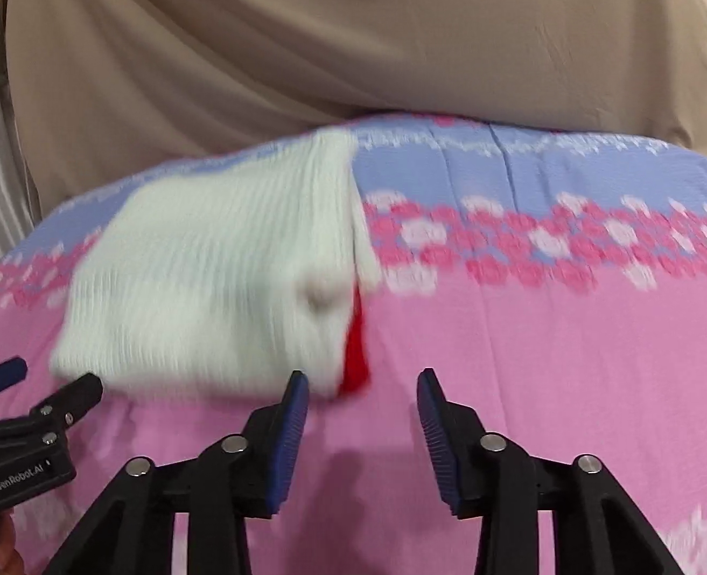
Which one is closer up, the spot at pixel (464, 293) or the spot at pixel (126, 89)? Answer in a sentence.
Between the spot at pixel (464, 293) and the spot at pixel (126, 89), the one closer to the camera is the spot at pixel (464, 293).
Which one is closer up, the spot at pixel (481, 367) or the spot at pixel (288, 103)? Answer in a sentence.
Between the spot at pixel (481, 367) and the spot at pixel (288, 103), the one closer to the camera is the spot at pixel (481, 367).
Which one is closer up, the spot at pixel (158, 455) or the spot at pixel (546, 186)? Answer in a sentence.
Between the spot at pixel (158, 455) and the spot at pixel (546, 186), the one closer to the camera is the spot at pixel (158, 455).
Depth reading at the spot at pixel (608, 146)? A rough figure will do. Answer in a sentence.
Relative to the camera, the spot at pixel (608, 146) sits at a depth of 32 cm.
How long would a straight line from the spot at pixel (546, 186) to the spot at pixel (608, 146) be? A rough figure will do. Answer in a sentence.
Measured in 3D, the distance from the spot at pixel (546, 186) to the spot at pixel (608, 146) is 17 cm.
